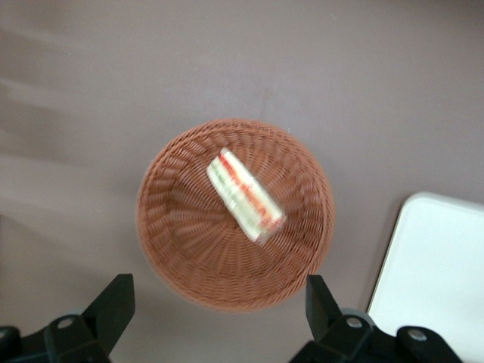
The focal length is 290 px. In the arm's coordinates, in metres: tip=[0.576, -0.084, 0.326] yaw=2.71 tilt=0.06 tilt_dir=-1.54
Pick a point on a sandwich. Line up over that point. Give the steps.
Sandwich: at (246, 195)
Going straight down, the gripper lands at: (238, 208)
Gap right in the image ~ 0.009 m
Gap up in the image ~ 0.015 m
Image right, in the arm's axes = (cos(yaw), sin(yaw)) = (cos(2.71), sin(2.71)) = (-0.908, 0.418)
Image up, in the arm's axes = (-sin(yaw), cos(yaw)) = (-0.418, -0.908)
Move = gap right * image right + gap up * image up = 0.009 * (-0.908, 0.418) + 0.015 * (-0.418, -0.908) = (-0.014, -0.010) m
Target = tip + move = (0.576, -0.084) + (-0.014, -0.010) = (0.562, -0.094) m
Distance to move = sqrt((-0.014)**2 + (-0.010)**2) = 0.017 m
Lined up to begin with (within 0.02 m)? 0.017 < 0.02, so yes
